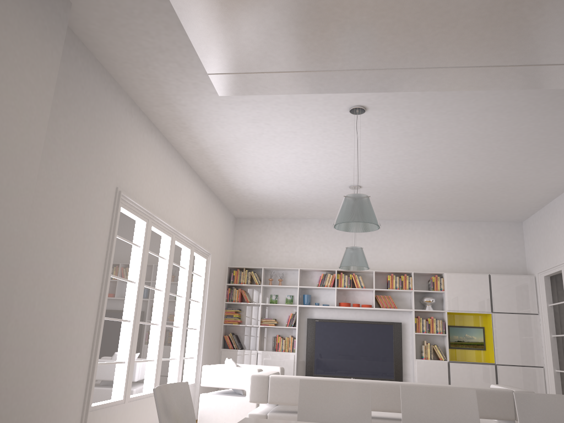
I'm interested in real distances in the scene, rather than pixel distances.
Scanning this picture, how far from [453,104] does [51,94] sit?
3603 millimetres

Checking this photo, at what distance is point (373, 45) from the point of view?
3654 millimetres

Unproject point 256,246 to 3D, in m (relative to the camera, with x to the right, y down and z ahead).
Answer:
(-0.50, 0.88, 9.46)

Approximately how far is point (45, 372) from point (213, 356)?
4742 millimetres

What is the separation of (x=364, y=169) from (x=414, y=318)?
3139 mm

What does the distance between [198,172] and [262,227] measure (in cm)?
270

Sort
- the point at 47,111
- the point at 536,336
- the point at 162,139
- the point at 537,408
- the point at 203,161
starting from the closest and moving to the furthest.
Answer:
the point at 537,408 < the point at 47,111 < the point at 162,139 < the point at 203,161 < the point at 536,336

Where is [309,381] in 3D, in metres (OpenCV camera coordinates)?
(0.18, 1.21, 3.28)

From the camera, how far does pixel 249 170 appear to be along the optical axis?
22.9 ft

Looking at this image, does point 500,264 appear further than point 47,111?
Yes

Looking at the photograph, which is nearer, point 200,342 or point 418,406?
point 418,406

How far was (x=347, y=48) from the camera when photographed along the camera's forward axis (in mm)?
3712

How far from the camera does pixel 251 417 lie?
4.66 metres

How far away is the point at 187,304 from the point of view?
684 cm

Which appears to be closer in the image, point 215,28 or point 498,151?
point 215,28

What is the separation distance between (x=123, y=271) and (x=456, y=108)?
3766 millimetres

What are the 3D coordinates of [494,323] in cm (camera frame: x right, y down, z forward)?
(355, 204, 815)

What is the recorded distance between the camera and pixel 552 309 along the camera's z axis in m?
7.74

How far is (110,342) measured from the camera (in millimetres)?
4747

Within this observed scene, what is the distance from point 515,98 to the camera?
4.66m

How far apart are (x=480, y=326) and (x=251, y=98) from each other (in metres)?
6.05

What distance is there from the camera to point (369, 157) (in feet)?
20.5

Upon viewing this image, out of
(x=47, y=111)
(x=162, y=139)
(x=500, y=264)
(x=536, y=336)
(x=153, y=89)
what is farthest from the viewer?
(x=500, y=264)
